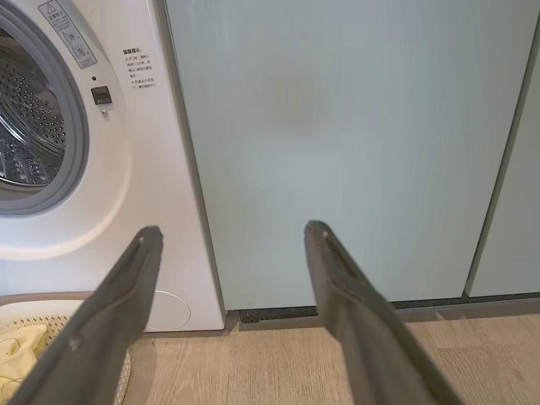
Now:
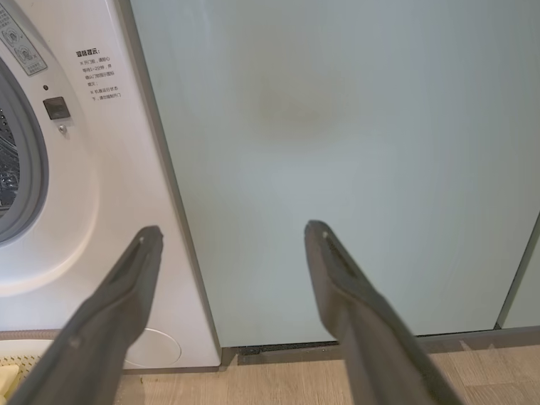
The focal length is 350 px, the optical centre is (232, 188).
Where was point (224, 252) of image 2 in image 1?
[232, 220]
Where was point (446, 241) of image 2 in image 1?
[417, 215]
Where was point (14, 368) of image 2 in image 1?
[42, 327]
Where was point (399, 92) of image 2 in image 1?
[375, 88]
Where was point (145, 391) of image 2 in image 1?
[157, 352]
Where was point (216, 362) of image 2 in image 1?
[221, 326]
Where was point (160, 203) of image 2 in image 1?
[181, 181]
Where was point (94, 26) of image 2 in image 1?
[138, 29]
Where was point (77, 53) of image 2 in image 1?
[123, 51]
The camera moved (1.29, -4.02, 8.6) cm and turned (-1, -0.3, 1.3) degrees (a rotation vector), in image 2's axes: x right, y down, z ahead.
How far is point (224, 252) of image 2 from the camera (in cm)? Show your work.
Match in image 1: (232, 220)
Lens distortion: small
Without the rotation = (232, 220) rotated by (1, 0.3, -1.3) degrees = (234, 214)
Shift in y = 214 - 252 = -38 px
Pixels from centre = 214 - 188 = 26 px
Depth = (focal length × move down - pixels from centre × move ahead) / shift = (350 × (-4.02) - 26 × 8.6) / (-38) = (-1407 - 223.6) / (-38) = -1630.6 / (-38) = 42.9 cm
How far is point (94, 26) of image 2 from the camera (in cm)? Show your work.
Match in image 1: (138, 29)
Lens distortion: small
Without the rotation = (138, 29) rotated by (1, 0.3, -1.3) degrees = (136, 24)
Shift in x = 136 - 94 = 42 px
Pixels from centre = 136 - 232 = -96 px
Depth = (focal length × move right - pixels from centre × move ahead) / shift = (350 × 1.29 - (-96) × 8.6) / 42 = (451.5 - (-825.6)) / 42 = 1277.1 / 42 = 30.4 cm
